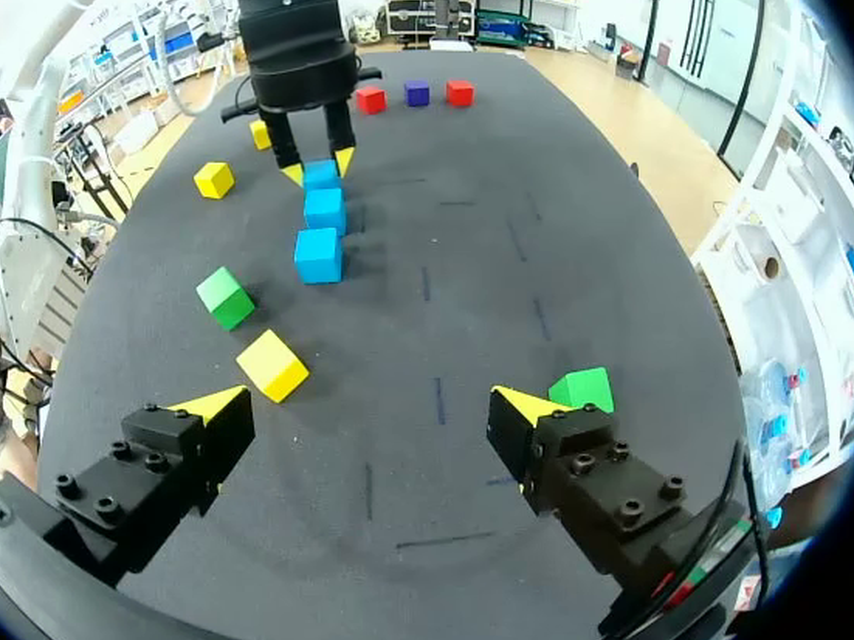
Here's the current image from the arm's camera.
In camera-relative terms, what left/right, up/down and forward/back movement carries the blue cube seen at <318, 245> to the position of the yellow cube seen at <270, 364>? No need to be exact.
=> Left 20mm, down 75mm, back 53mm.
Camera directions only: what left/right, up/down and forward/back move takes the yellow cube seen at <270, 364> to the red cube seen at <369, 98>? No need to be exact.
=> Right 50mm, up 293mm, forward 212mm.
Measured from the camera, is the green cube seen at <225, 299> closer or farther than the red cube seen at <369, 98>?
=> Closer.
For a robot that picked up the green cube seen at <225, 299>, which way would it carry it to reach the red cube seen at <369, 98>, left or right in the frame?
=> Right.
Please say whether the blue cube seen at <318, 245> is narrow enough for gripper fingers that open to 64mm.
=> Yes.
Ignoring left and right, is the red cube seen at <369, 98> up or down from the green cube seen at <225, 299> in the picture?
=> Up.
